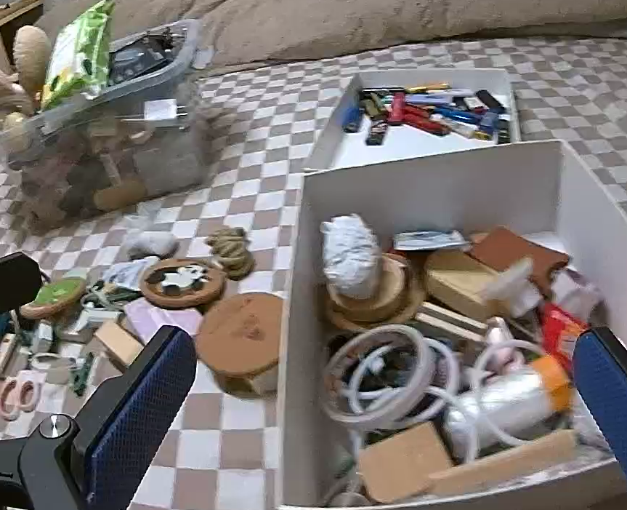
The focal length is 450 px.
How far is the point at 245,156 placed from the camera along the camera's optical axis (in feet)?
2.293

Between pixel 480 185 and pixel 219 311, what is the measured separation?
28.4cm

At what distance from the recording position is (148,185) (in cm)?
66.6

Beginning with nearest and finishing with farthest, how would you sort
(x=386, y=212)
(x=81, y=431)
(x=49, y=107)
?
1. (x=81, y=431)
2. (x=386, y=212)
3. (x=49, y=107)

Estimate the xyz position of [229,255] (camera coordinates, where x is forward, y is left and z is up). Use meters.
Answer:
(0.492, 0.093, -0.002)

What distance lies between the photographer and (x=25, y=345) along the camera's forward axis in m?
0.482

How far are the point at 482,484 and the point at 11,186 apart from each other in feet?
3.149

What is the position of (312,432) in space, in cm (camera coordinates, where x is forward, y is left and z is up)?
(28.9, 0.4, -12.0)

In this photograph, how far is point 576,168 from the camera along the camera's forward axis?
358mm

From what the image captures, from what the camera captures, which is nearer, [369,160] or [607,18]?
[369,160]

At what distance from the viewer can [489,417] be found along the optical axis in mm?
263

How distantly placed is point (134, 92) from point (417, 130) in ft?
1.371

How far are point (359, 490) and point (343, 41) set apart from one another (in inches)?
35.57

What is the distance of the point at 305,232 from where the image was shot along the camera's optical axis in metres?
0.388

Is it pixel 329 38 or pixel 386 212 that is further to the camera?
pixel 329 38

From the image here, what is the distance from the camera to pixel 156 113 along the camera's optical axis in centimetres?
58.8

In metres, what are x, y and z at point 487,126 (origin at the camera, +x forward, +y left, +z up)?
(0.611, -0.256, 0.188)

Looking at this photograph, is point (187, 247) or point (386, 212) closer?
point (386, 212)

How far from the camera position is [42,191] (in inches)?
25.10

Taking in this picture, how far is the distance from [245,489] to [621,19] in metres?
1.117

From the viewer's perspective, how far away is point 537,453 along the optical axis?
23.5 cm

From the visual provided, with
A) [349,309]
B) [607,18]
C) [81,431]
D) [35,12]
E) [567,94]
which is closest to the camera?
[81,431]

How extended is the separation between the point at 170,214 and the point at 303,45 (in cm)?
54.5
